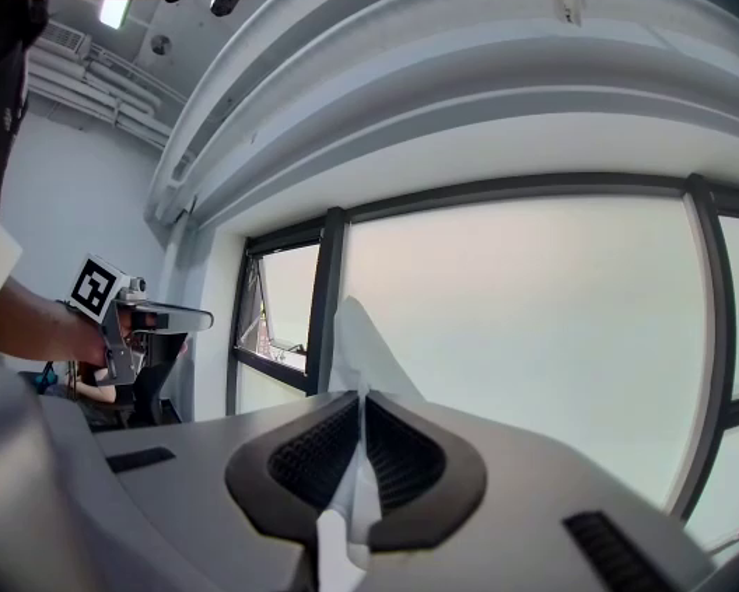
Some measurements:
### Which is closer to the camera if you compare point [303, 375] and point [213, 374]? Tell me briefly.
Should be point [303, 375].

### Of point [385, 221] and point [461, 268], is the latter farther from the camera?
No

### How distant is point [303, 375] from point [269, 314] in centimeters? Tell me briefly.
approx 73.0 cm

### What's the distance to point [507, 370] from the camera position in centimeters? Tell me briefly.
It's 64.6 cm away.

